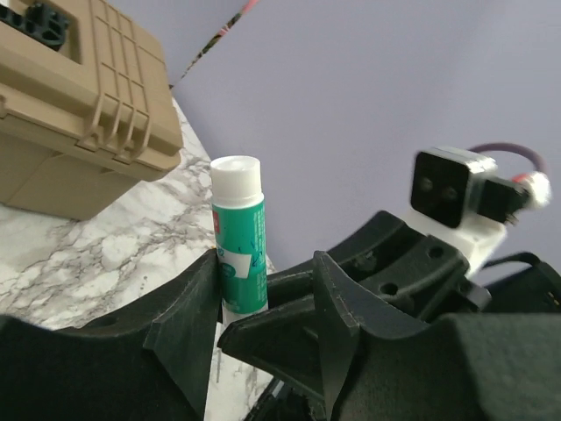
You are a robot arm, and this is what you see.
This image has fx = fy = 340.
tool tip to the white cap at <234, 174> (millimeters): 46
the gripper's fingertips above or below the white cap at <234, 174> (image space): below
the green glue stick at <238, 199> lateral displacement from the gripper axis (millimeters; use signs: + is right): -9
